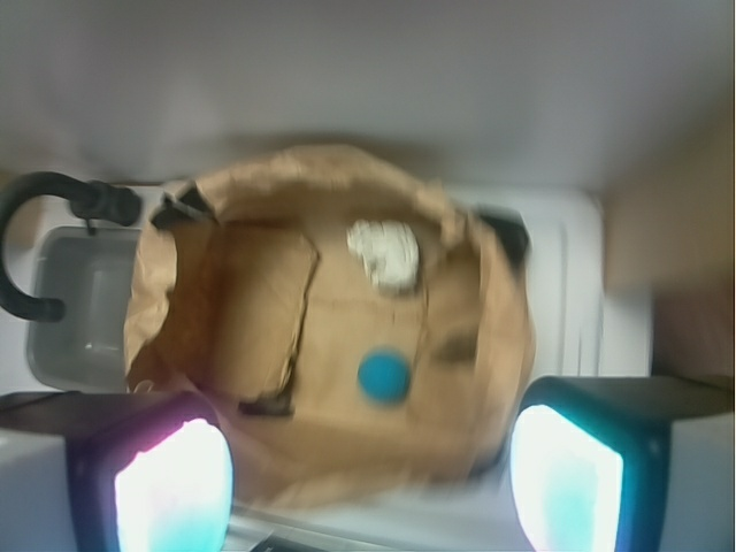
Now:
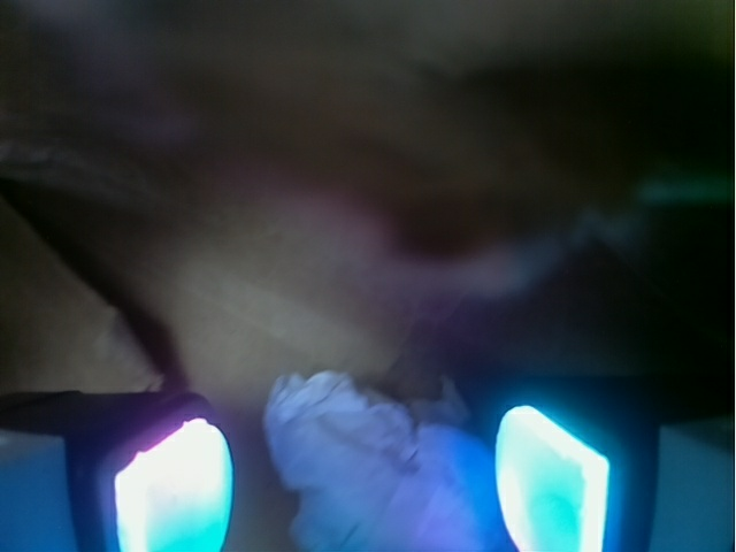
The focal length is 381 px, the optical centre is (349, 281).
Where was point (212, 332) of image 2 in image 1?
[323, 238]
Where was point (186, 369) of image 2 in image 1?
[320, 251]
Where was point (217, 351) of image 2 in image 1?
[327, 242]
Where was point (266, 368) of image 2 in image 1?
[343, 241]
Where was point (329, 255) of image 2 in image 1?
[349, 204]
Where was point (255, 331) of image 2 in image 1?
[336, 233]
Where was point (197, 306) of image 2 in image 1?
[316, 232]
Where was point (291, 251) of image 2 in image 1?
[338, 207]
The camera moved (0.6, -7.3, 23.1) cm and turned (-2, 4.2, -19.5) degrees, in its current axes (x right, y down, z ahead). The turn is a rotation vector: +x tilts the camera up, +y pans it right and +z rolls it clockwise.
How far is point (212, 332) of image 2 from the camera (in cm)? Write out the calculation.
Same point in image 1: (323, 238)
Lens distortion: small
Corrected for the turn = (323, 238) rotated by (2, -4.2, 19.5) degrees = (313, 213)
Parallax in y = 213 - 332 = -119 px
Pixels from centre = 213 - 281 = -68 px
Depth = (focal length * move down - pixels from centre * move ahead) / parallax = (381 * (-7.3) - (-68) * 23.1) / (-119) = (-2781.3 - (-1570.8)) / (-119) = -1210.5 / (-119) = 10.2 cm
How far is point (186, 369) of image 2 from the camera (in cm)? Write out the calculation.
Same point in image 1: (320, 251)
Lens distortion: small
Corrected for the turn = (320, 251) rotated by (2, -4.2, 19.5) degrees = (306, 225)
Parallax in y = 225 - 369 = -144 px
Pixels from centre = 225 - 281 = -56 px
Depth = (focal length * move down - pixels from centre * move ahead) / parallax = (381 * (-7.3) - (-56) * 23.1) / (-144) = (-2781.3 - (-1293.6)) / (-144) = -1487.7 / (-144) = 10.3 cm
